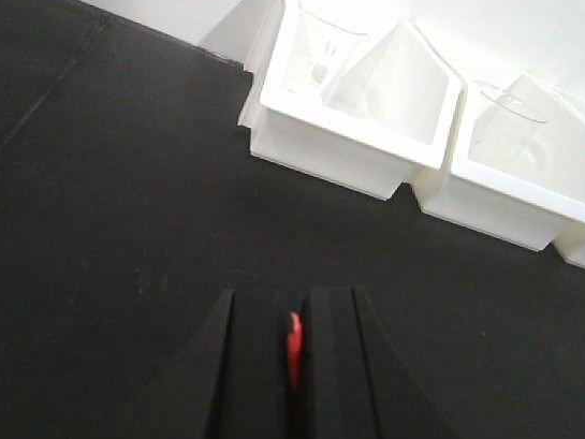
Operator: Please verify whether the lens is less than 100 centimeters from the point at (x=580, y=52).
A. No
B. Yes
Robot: B. Yes
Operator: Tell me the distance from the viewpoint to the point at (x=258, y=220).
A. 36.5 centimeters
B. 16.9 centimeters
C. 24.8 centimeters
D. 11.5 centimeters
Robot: A. 36.5 centimeters
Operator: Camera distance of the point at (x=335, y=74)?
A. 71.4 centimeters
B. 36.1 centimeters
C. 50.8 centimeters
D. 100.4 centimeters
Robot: C. 50.8 centimeters
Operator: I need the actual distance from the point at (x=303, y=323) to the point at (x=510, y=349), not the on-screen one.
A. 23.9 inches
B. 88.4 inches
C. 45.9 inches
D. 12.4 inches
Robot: D. 12.4 inches
